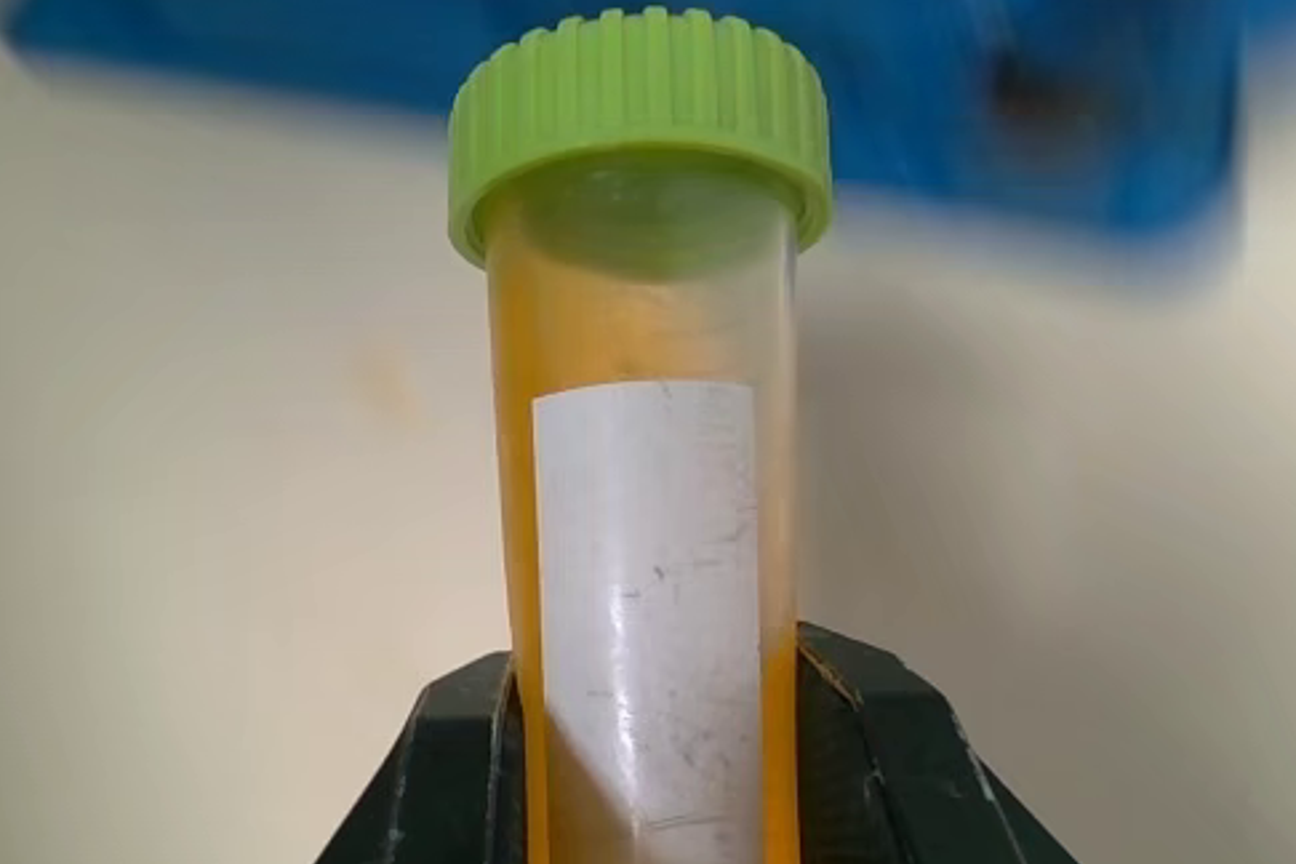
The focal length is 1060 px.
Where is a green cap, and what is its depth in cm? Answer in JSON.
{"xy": [609, 84], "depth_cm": 8.0}
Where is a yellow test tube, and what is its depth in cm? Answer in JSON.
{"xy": [638, 156], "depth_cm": 8.2}
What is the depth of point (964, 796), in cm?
6.9
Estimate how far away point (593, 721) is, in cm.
8.3
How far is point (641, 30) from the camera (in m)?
0.080
